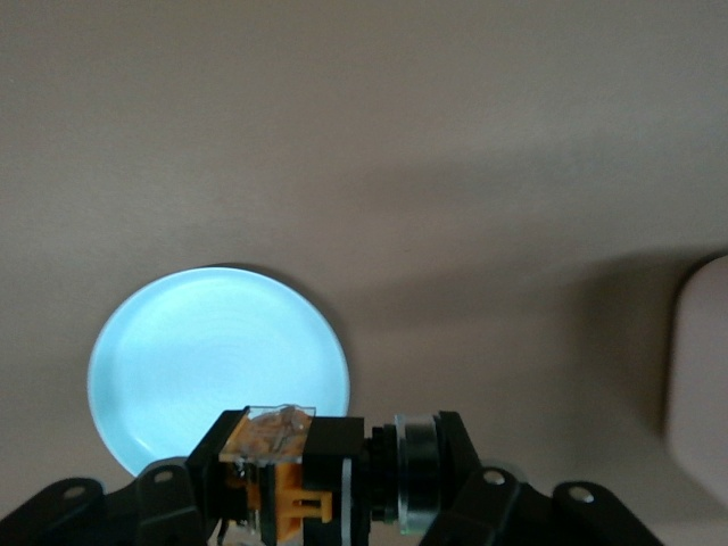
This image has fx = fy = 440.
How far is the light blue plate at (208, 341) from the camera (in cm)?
31.4
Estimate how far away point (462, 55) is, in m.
0.32
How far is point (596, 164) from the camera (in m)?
0.34
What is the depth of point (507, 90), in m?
0.33
